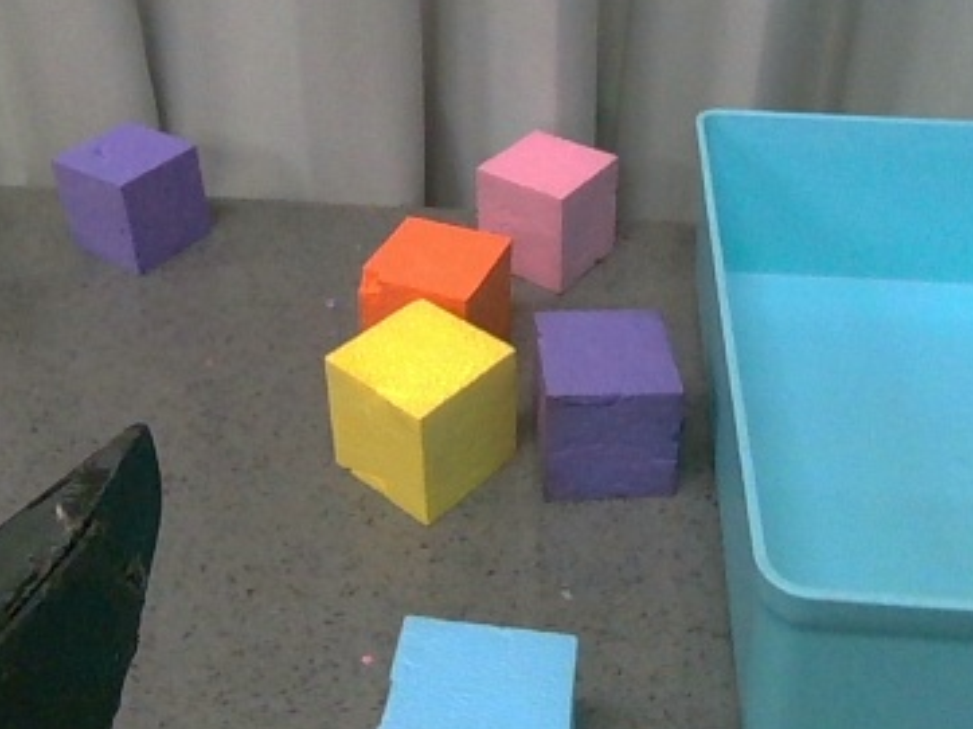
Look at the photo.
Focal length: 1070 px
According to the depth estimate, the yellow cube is 44.3 centimetres from the camera.
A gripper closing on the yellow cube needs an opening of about 9.3 centimetres.
